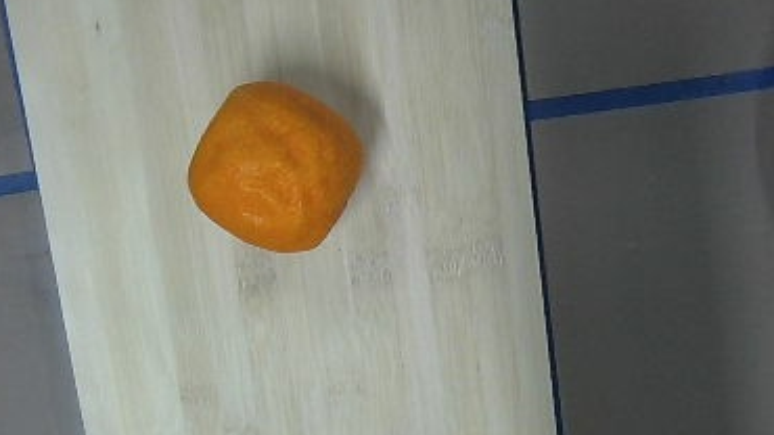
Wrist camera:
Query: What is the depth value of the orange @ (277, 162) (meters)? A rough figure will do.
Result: 0.40 m
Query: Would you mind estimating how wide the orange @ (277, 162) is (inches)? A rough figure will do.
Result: 3 in
